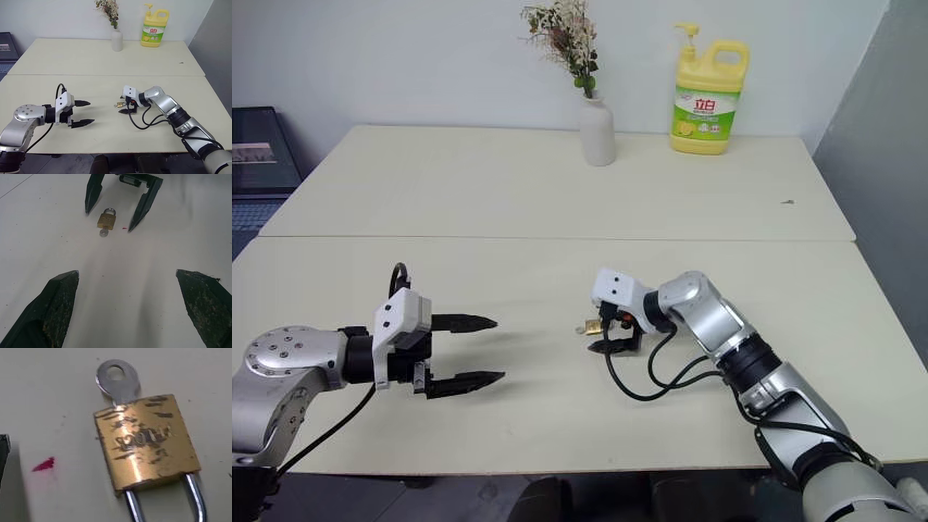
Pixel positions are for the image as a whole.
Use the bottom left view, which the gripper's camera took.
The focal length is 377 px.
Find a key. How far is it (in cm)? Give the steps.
Position in the image: (117, 382)
Edges: (99, 387), (137, 375)
Size in pixels = √((137 - 99)² + (387 - 375)²) = 40 px
Real size ≈ 1.3 cm
Depth = focal length · real size / size in pixels = 377 · 1.3 / 40 = 12.3 cm
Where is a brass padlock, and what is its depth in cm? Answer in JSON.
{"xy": [147, 442], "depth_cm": 9.9}
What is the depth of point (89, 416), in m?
0.111
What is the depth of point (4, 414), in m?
0.111
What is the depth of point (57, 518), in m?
0.099
